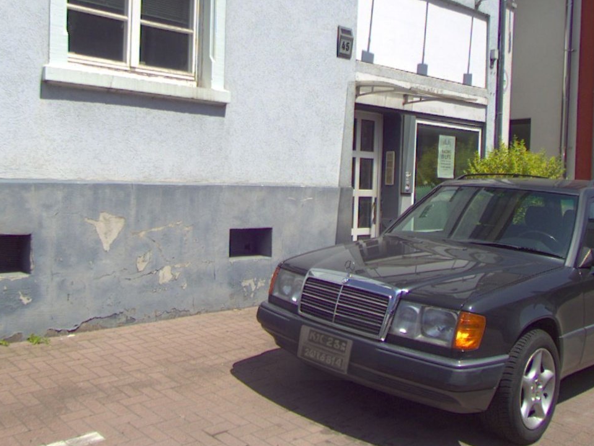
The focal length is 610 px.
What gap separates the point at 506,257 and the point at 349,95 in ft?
12.6

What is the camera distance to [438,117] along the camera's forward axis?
29.3 feet

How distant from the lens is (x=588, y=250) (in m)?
4.32

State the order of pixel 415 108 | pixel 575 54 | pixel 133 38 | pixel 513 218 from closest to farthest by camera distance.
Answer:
pixel 133 38 → pixel 513 218 → pixel 415 108 → pixel 575 54

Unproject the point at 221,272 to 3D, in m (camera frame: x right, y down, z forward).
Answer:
(-0.76, 0.46, 6.10)

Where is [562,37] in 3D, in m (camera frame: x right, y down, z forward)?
(5.85, -4.00, 14.39)

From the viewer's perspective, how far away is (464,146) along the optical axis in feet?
33.3

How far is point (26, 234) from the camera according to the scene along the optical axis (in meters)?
4.78

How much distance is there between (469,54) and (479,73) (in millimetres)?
397

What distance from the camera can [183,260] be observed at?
5.76 meters

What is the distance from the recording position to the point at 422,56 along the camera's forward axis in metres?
8.52

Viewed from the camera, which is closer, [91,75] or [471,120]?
[91,75]

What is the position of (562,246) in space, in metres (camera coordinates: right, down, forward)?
(1.76, 0.14, 4.42)

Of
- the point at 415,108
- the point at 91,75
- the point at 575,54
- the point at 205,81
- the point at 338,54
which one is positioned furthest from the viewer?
the point at 575,54

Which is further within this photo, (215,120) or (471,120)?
(471,120)

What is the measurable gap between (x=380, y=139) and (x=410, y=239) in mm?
4091

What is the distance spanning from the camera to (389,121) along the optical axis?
8.49 m

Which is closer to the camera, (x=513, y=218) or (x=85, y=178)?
(x=85, y=178)

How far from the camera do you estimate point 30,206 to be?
4646 millimetres

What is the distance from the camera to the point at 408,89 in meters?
8.33

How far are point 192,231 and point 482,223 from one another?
269cm

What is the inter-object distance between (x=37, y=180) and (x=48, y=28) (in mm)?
1201

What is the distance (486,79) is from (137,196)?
253 inches
